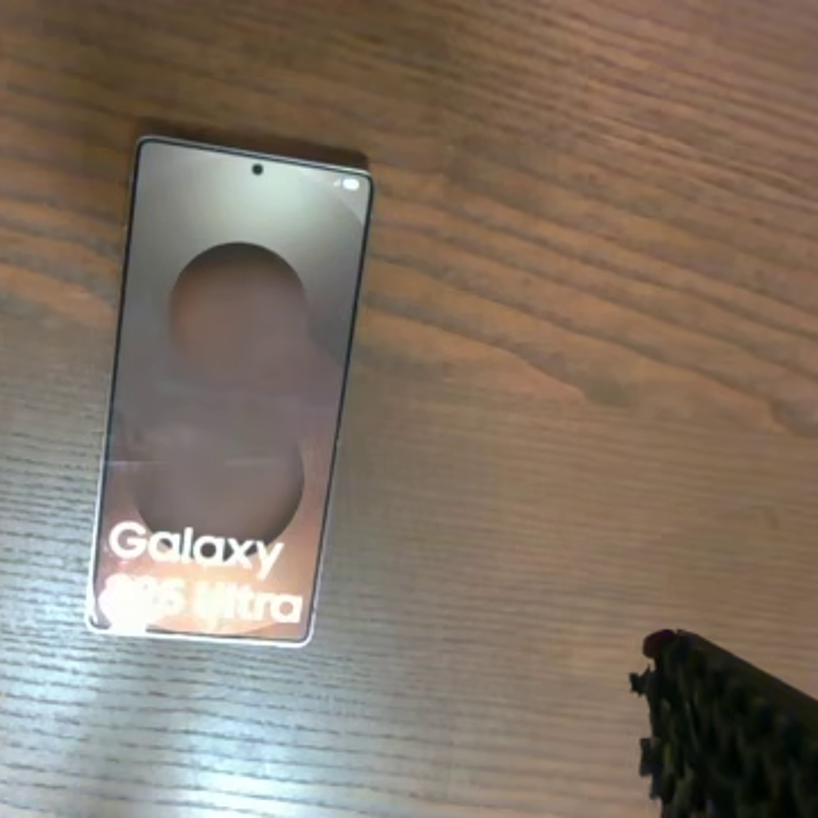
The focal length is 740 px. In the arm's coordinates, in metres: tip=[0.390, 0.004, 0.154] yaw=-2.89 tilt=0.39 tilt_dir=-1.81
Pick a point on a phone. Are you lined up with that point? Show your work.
Phone: at (248, 219)
Going straight down, the gripper lands at: (213, 458)
Gap right in the picture ≈ 0.011 m
Gap up in the picture ≈ 0.078 m
Picture right, in the arm's axes = (cos(yaw), sin(yaw)) = (cos(-2.89), sin(-2.89)) = (-0.969, -0.249)
Picture up, in the arm's axes = (-sin(yaw), cos(yaw)) = (0.249, -0.969)
Move = gap right × picture right + gap up × picture up = 0.011 × (-0.969, -0.249) + 0.078 × (0.249, -0.969) = (0.009, -0.078) m
Goal = tip + move = (0.390, 0.004) + (0.009, -0.078) = (0.399, -0.074) m
Distance to move = √(0.009² + (-0.078)²) = 0.079 m
Lined up (within 0.02 m)? 0.079 ≥ 0.02, so no
